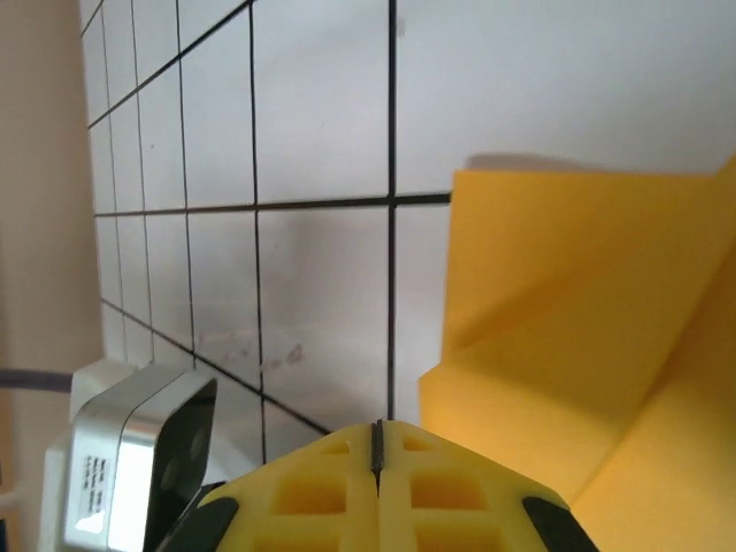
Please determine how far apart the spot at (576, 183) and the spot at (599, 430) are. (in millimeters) Approximately 60mm.
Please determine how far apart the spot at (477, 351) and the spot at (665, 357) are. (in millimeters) Approximately 46mm.
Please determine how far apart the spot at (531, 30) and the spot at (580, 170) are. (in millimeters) Approximately 39mm.
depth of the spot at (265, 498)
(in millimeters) The camera is 64mm from the spot at (265, 498).
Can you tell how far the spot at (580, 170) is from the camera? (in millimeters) The spot at (580, 170) sits about 109mm away.
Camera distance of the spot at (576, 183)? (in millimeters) It's 110mm away.
